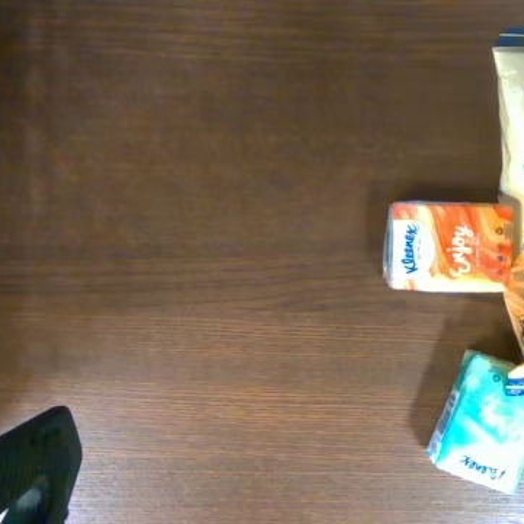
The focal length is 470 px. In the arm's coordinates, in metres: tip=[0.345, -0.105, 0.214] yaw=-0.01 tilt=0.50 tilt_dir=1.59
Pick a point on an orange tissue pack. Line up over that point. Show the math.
Orange tissue pack: pixel (450, 239)
Going straight down, the gripper lands at: (317, 327)
Gap right in the image ~ 0.081 m
Gap up in the image ~ 0.057 m
Image right, in the arm's axes = (cos(yaw), sin(yaw)) = (cos(-0.01), sin(-0.01)) = (1.000, -0.010)
Image up, in the arm's axes = (-sin(yaw), cos(yaw)) = (0.010, 1.000)
Move = gap right * image right + gap up * image up = 0.081 * (1.000, -0.010) + 0.057 * (0.010, 1.000) = (0.082, 0.056) m
New position = tip + move = (0.345, -0.105) + (0.082, 0.056) = (0.427, -0.049) m
Length of the move = sqrt(0.082**2 + 0.056**2) = 0.099 m
Lined up to begin with (within 0.02 m)? 0.099 >= 0.02, so no
